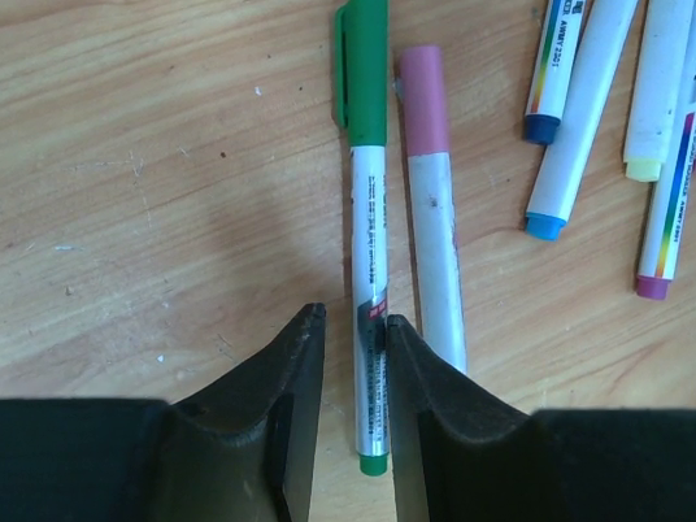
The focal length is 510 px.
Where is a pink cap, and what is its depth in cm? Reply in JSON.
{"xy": [421, 62], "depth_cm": 14.4}
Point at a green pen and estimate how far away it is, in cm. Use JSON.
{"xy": [364, 17], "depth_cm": 13.7}
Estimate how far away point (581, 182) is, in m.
0.169
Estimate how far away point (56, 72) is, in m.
0.132
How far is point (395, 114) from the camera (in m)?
0.153
